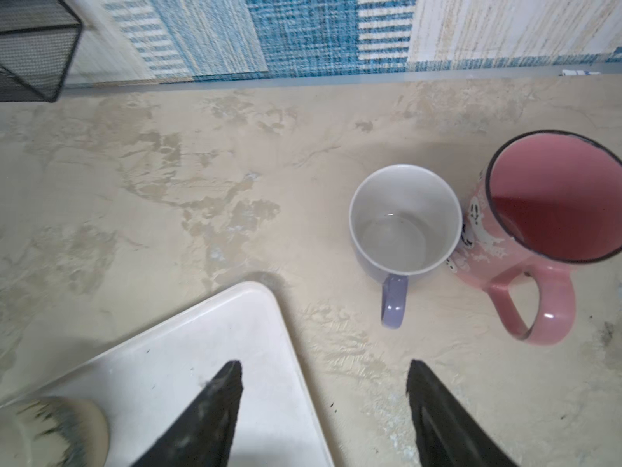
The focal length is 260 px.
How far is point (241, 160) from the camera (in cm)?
35.0
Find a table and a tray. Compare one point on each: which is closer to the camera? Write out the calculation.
Table: pixel (158, 182), depth ≈ 35.8 cm
Tray: pixel (206, 343), depth ≈ 27.7 cm
Comparison: 27.7 < 35.8
Closer to the camera: tray
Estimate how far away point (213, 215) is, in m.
0.33
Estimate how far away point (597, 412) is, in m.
0.22
